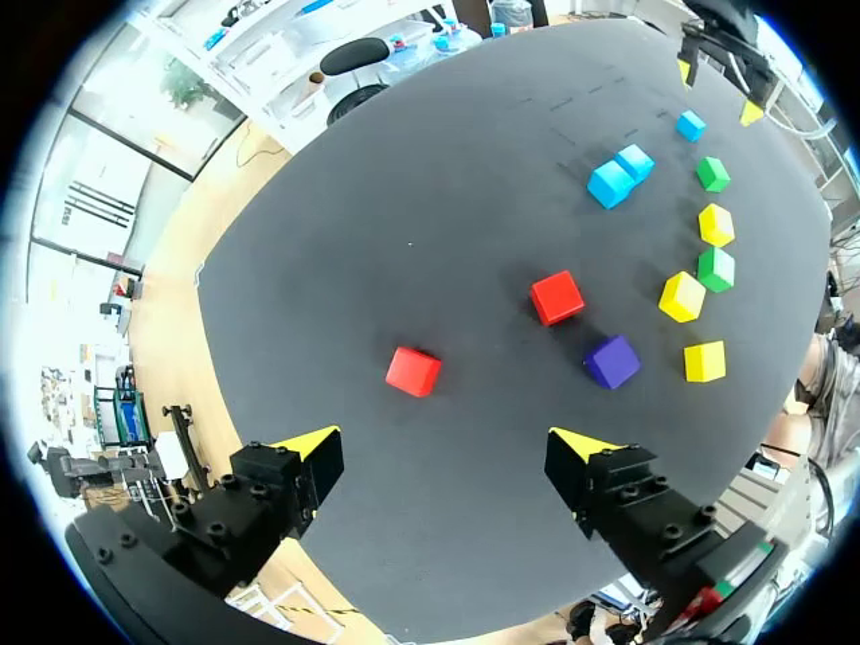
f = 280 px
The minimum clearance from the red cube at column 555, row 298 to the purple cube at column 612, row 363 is 0.029 m.
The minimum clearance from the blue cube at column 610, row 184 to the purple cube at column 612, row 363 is 0.121 m.
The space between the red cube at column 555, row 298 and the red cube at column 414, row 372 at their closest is 0.083 m.
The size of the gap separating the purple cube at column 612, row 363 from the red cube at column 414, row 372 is 0.110 m.
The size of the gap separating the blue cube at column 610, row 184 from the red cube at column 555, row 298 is 0.089 m.
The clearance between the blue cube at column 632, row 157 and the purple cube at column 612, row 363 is 0.151 m.
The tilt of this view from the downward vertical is 18 degrees.
